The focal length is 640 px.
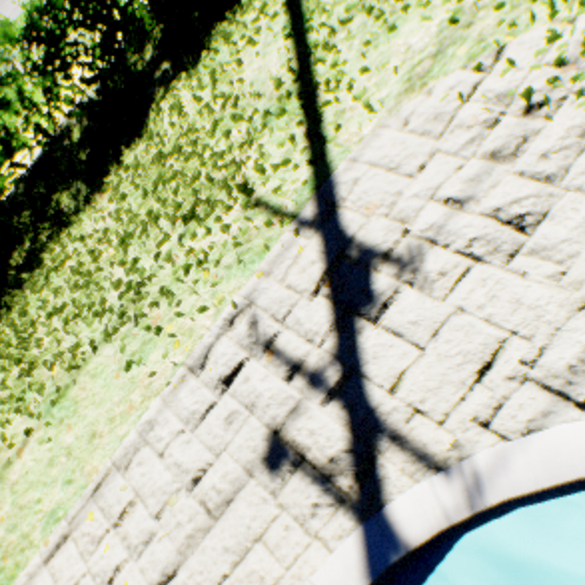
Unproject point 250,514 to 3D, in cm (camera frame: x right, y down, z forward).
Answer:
(-33, 167, 472)

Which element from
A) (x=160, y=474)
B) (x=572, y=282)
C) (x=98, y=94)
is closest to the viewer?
(x=572, y=282)

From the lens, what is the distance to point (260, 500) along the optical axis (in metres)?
4.74

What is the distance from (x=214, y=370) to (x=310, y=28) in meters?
4.18

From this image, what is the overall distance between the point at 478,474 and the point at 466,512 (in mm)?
241

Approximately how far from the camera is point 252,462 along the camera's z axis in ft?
16.2

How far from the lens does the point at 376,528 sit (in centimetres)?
417

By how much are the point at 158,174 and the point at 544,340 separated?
4.97m

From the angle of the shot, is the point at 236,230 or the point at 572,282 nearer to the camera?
the point at 572,282

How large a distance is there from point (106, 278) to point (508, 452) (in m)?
4.92

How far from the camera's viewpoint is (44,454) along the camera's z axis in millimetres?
6320

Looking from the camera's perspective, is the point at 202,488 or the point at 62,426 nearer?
the point at 202,488

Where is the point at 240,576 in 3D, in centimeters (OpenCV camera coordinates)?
(-39, 206, 449)

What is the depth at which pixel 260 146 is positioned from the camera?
6.99 metres

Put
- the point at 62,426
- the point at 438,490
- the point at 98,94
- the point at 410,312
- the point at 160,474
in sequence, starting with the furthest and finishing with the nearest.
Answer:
the point at 98,94 → the point at 62,426 → the point at 160,474 → the point at 410,312 → the point at 438,490

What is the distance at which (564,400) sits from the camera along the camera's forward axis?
13.5 ft

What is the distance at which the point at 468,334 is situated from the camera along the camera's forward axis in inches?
183

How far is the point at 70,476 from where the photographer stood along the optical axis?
5.94 metres

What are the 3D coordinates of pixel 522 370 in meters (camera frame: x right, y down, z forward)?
(1.38, 0.51, 4.33)

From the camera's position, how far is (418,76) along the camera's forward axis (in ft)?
20.6

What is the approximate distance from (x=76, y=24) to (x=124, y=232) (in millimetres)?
4155

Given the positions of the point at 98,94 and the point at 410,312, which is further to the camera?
the point at 98,94

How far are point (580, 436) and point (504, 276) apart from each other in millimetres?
1241
